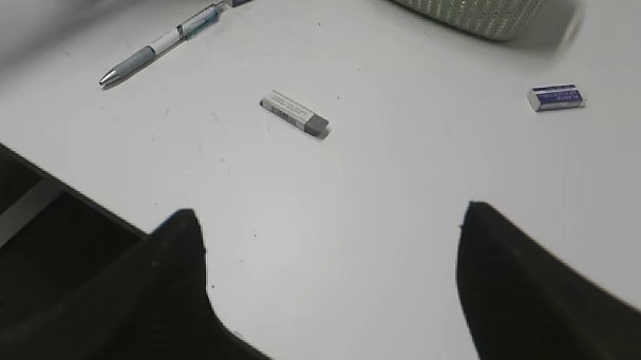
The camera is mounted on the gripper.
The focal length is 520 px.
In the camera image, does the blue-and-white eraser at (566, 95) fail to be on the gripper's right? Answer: no
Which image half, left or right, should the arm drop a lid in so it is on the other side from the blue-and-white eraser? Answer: left
